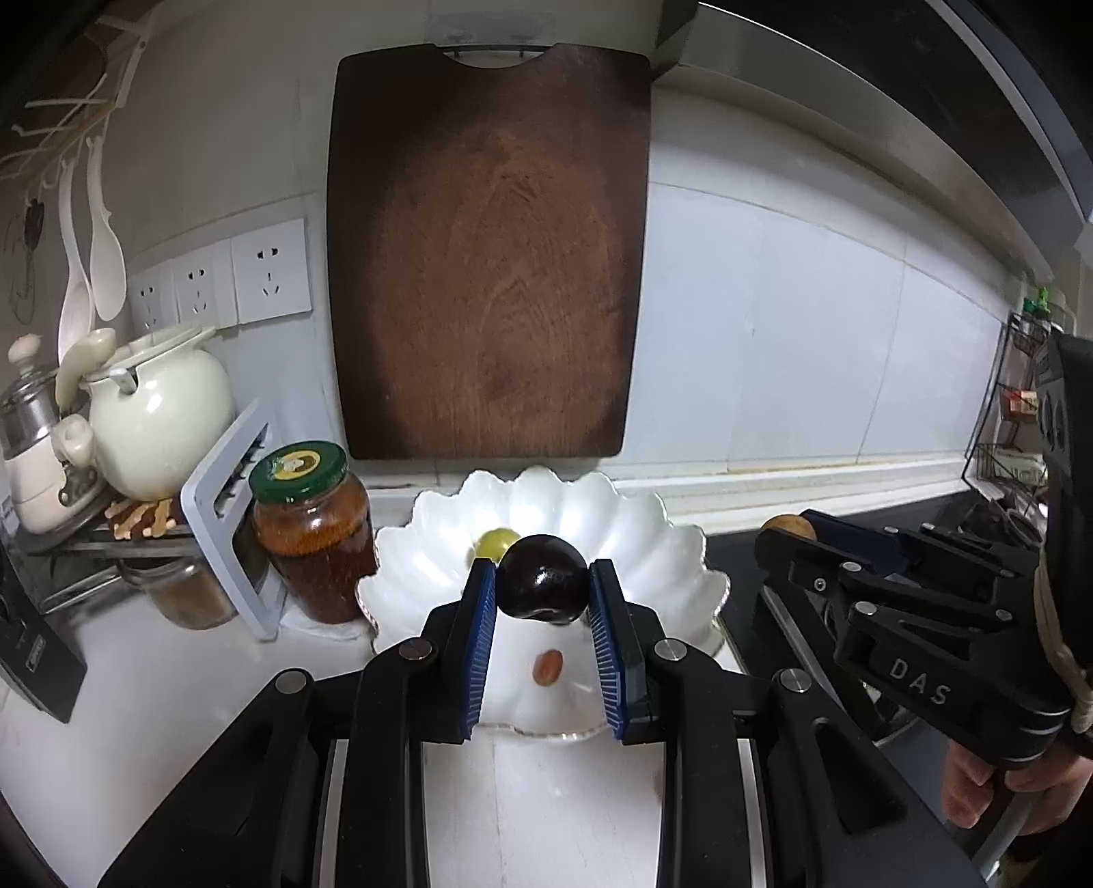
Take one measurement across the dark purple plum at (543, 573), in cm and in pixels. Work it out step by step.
Real size ≈ 2.6 cm
Edge pixels: (542, 621), (544, 534)
Size in pixels = √((544 − 542)² + (621 − 534)²) = 87 px
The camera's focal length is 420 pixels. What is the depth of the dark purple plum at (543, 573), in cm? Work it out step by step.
Depth = focal length × real size / size in pixels = 420 × 2.6 / 87 = 12.6 cm
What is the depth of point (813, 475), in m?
0.486
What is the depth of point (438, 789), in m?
0.211
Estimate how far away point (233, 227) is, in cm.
27.1
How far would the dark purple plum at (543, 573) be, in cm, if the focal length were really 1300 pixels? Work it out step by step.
Depth = focal length × real size / size in pixels = 1300 × 2.6 / 87 = 38.9 cm
